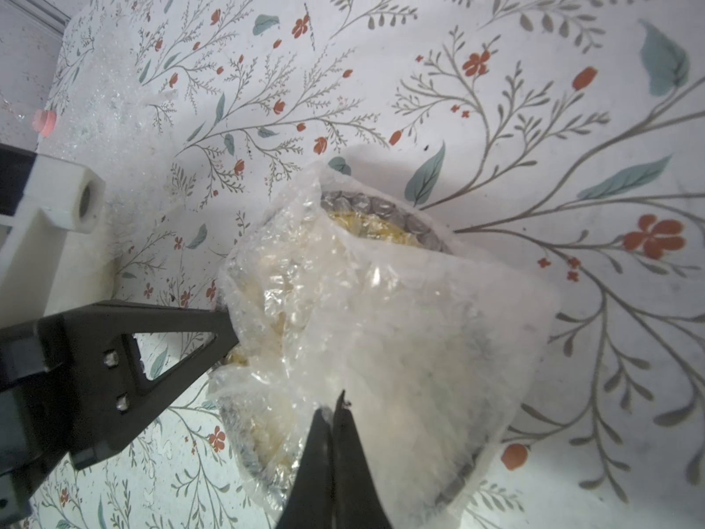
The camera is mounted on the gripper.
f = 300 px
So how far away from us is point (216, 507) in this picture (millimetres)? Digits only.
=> 192
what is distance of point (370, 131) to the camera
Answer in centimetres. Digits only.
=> 18.0
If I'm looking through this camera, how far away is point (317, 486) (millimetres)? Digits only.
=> 65
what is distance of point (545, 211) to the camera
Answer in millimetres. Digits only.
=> 134
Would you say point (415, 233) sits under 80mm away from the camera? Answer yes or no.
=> no
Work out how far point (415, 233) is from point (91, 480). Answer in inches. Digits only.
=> 14.3
